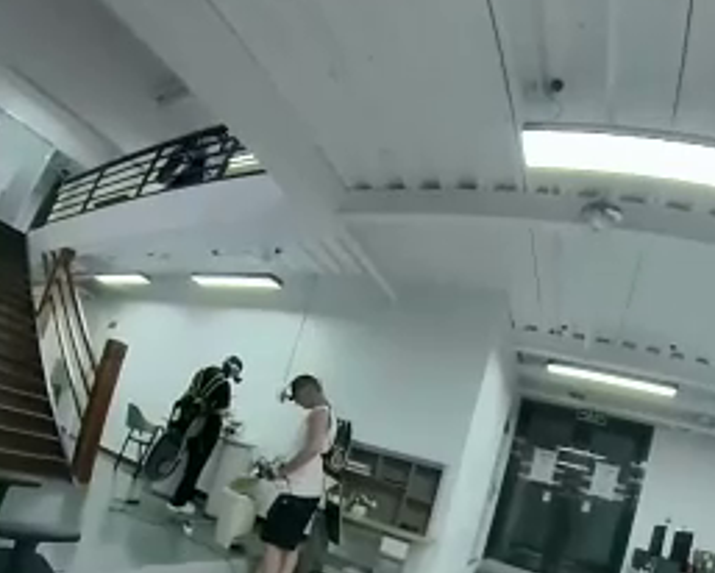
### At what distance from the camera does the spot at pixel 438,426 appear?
Approx. 3.05 meters.

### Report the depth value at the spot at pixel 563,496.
Approx. 3.88 meters.

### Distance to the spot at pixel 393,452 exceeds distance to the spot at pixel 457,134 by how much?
Approx. 0.90 meters.

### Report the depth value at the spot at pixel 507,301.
Approx. 3.47 meters.

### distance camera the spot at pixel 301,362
Approx. 3.84 meters.

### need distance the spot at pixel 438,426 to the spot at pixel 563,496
Approx. 2.22 meters.

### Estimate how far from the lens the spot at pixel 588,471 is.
Approx. 3.91 meters.

